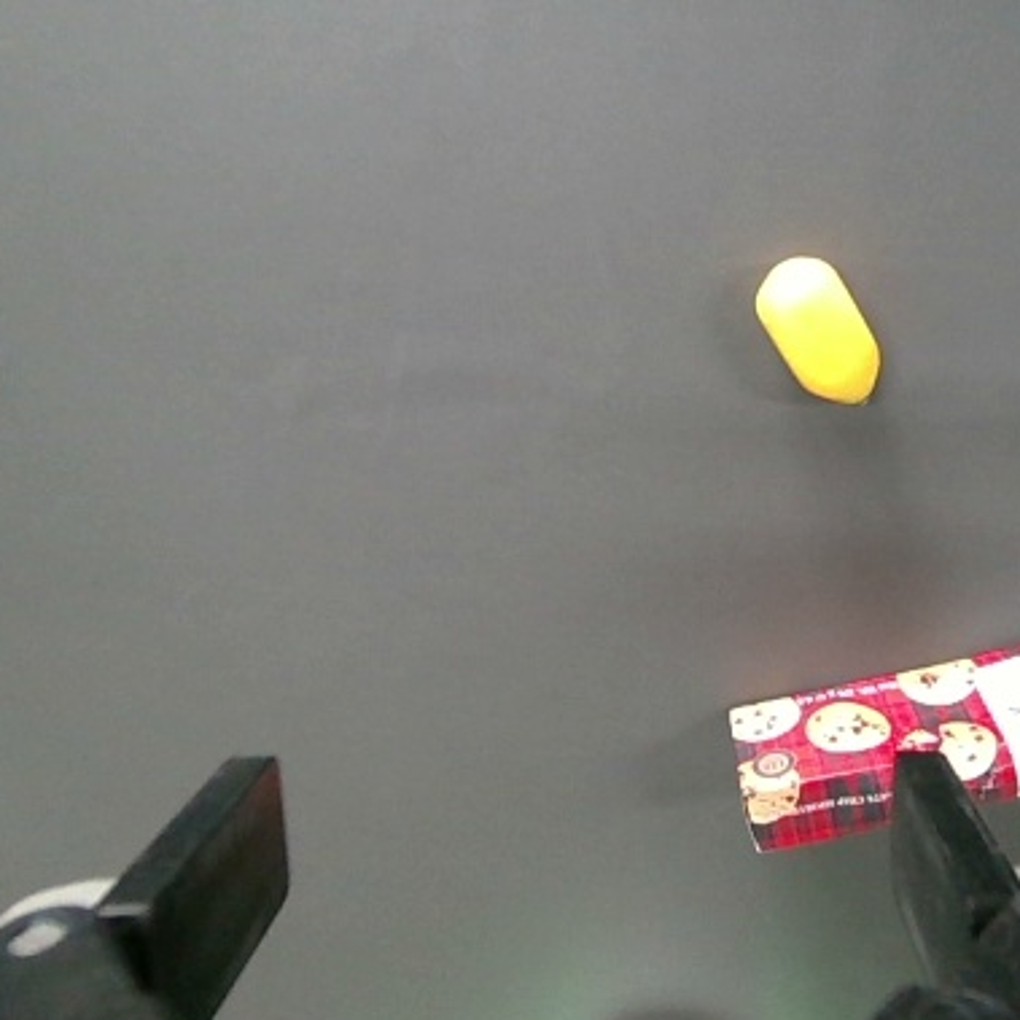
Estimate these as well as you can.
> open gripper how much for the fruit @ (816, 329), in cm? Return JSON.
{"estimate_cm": 4.7}
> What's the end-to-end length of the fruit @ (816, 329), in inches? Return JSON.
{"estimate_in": 3.5}
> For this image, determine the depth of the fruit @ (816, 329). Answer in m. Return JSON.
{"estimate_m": 0.538}
